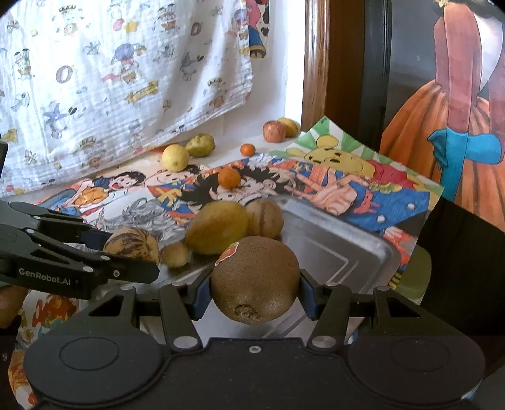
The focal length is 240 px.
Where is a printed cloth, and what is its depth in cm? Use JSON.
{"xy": [100, 81], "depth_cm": 31.1}
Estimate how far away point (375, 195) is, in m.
0.316
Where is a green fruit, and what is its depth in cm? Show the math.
Pixel: (202, 144)
Edge pixels: (194, 136), (208, 155)
Size in the image = sqrt((208 - 194)**2 + (155 - 136)**2) = 24 px
True size ~ 5.1 cm
Depth = focal length * true size / size in the image = 240 * 5.1 / 24 = 51.0 cm
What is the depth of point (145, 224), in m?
0.295
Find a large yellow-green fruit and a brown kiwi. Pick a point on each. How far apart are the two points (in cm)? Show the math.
Large yellow-green fruit: pixel (220, 224), depth ~ 22.9 cm
Brown kiwi: pixel (255, 282), depth ~ 11.1 cm
Difference across the image ~ 4.2 cm
Depth difference = 22.9 - 11.1 = 11.8 cm
Distance = sqrt(difference across the image**2 + depth difference**2) = sqrt(4.2**2 + 11.8**2) = 12.5 cm
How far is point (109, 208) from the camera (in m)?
0.321
